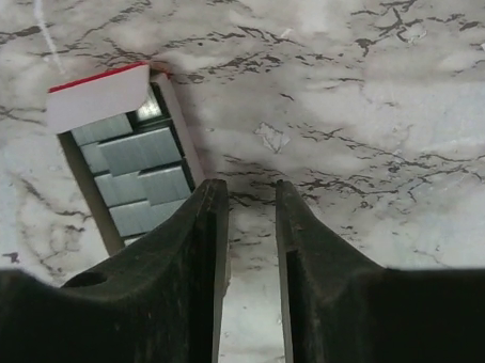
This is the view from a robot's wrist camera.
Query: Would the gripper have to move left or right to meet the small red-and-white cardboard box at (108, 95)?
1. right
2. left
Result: 2. left
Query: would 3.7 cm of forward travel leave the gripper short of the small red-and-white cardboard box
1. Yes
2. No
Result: 2. No
